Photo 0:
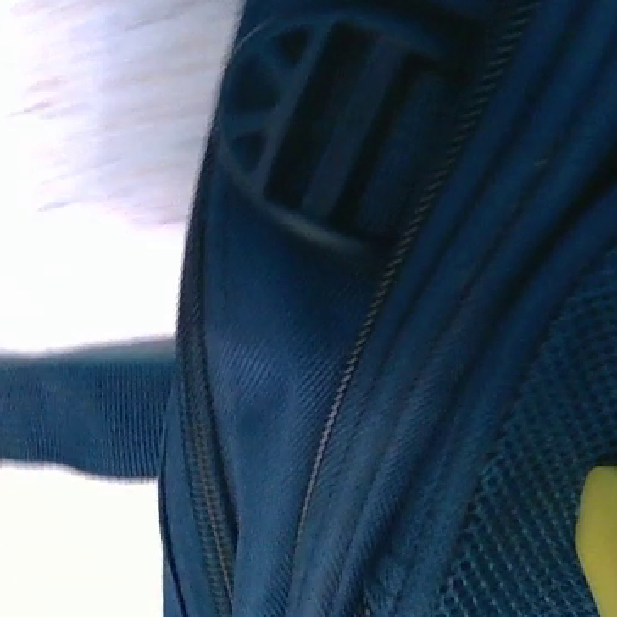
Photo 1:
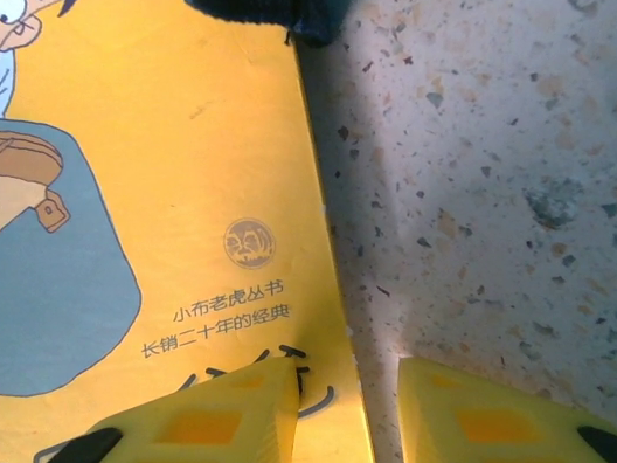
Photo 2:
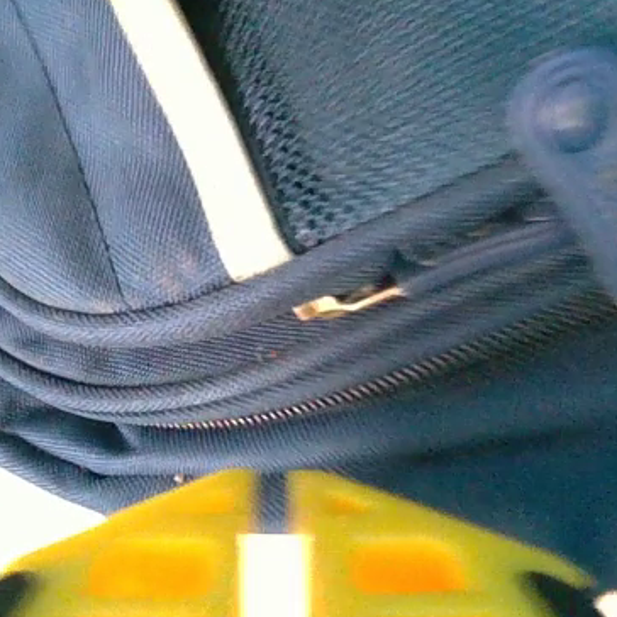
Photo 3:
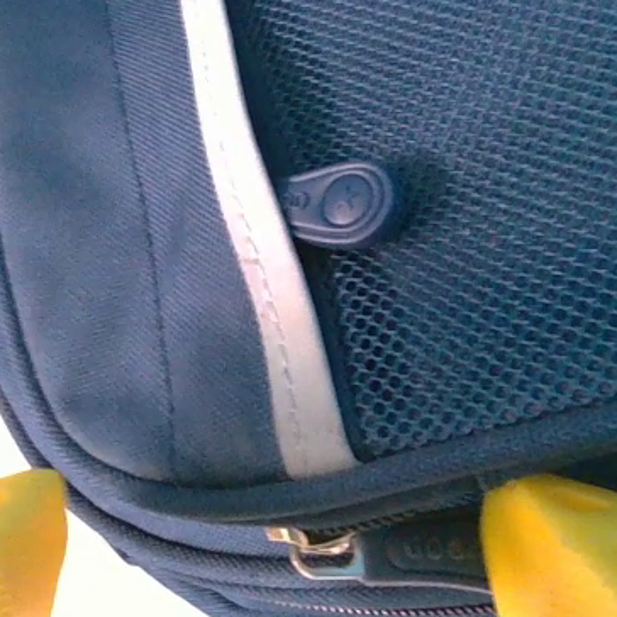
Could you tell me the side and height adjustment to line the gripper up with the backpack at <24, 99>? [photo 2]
left 1.8 inches, up 1.8 inches
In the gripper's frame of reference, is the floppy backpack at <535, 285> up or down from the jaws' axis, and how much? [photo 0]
up 1.2 inches
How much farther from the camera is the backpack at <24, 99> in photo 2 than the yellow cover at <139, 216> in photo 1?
0.9 inches
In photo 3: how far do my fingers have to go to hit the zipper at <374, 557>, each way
right 0.6 inches, down 0.3 inches, back 0.1 inches
